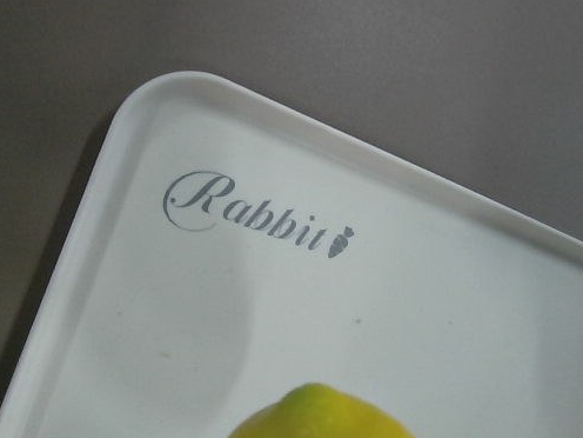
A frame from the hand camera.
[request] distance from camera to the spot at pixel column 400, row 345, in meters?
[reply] 0.266 meters
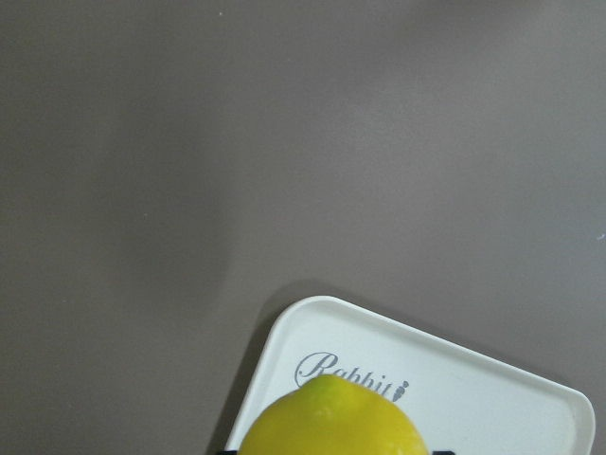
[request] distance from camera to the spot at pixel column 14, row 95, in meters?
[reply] 0.236 meters
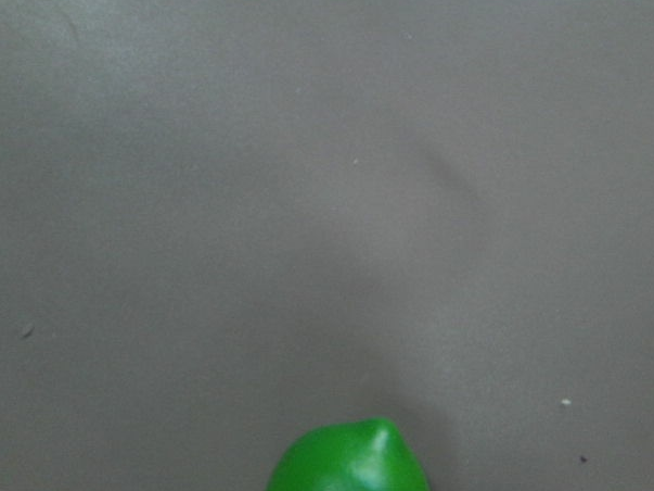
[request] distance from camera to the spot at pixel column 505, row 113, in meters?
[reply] 0.190 meters
